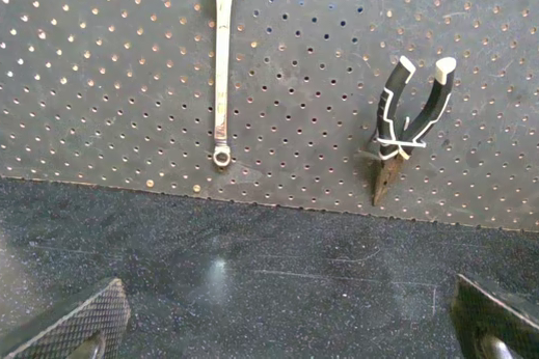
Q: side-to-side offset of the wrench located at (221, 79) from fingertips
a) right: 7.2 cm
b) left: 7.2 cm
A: b
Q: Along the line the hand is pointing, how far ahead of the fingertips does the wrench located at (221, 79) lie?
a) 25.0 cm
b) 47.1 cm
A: a
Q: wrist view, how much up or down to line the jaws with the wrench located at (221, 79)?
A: Up: 1.1 cm
